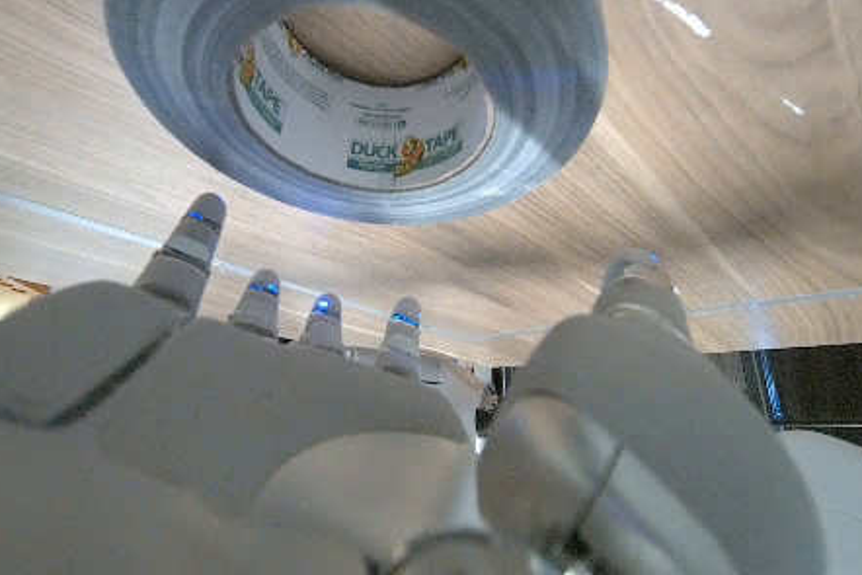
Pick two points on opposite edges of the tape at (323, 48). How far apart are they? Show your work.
Real size ≈ 13.0 cm
Edges: (114, 48), (605, 48)
Size in pixels = 605 − 114 = 491 px
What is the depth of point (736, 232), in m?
0.289
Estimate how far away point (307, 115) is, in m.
0.168
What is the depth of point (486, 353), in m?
0.707
